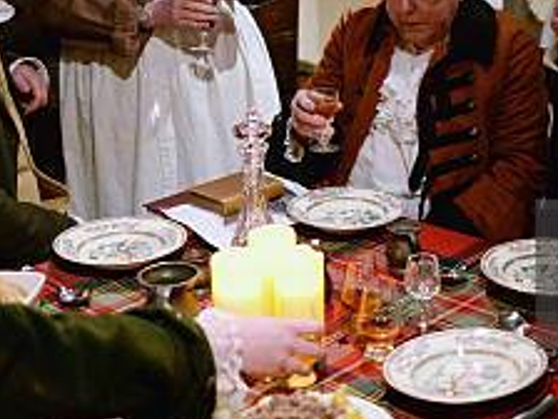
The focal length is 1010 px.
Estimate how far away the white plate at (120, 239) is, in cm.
235.7
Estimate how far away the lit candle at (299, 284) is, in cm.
183.1
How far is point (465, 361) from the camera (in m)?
1.819
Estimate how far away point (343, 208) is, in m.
2.611
